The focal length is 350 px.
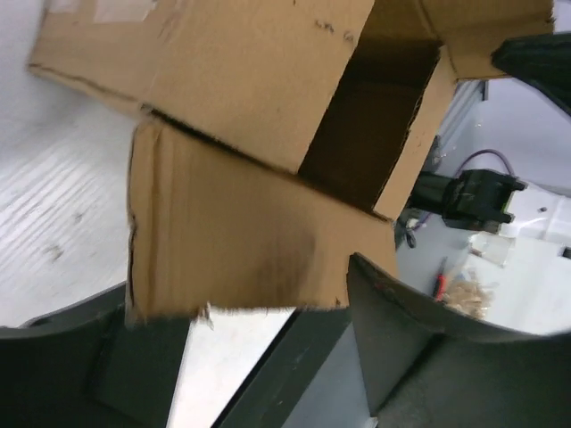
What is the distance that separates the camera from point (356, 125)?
10.39 inches

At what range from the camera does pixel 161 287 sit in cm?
9.8

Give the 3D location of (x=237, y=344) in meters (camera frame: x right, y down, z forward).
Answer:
(-0.049, 0.135, 0.374)

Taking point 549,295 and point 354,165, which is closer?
point 354,165

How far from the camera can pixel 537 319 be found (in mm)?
1937

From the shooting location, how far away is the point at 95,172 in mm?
220

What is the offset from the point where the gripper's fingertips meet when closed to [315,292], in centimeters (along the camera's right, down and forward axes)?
(1.9, 1.6, 1.0)

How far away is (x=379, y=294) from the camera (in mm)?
95

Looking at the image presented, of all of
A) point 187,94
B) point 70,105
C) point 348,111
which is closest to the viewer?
point 187,94

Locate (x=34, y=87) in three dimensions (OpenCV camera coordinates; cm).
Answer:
(-13.3, -7.0, 18.5)

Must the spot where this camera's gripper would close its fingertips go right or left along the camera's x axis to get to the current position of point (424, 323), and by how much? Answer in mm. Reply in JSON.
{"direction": "right", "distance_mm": 35}

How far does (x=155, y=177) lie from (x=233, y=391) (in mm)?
362

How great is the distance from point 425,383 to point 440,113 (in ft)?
0.720

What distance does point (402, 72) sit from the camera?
0.246m

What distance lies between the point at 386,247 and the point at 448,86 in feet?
0.387

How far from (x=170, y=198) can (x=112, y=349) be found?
0.141 feet

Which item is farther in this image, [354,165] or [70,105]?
[354,165]

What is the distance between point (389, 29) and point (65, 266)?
0.257m

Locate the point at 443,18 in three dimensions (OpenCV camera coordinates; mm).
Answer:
(91, -114, 197)

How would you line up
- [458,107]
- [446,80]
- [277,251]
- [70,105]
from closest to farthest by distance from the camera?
[277,251], [70,105], [446,80], [458,107]

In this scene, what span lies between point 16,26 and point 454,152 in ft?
2.231

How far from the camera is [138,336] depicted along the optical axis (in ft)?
0.292

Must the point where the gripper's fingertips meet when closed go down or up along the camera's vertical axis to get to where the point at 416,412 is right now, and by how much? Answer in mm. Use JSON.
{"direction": "down", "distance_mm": 23}

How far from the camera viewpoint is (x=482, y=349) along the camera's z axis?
0.150ft

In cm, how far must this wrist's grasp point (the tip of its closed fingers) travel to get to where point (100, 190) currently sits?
14.1

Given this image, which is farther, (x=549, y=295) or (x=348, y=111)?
(x=549, y=295)

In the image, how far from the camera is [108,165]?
225mm
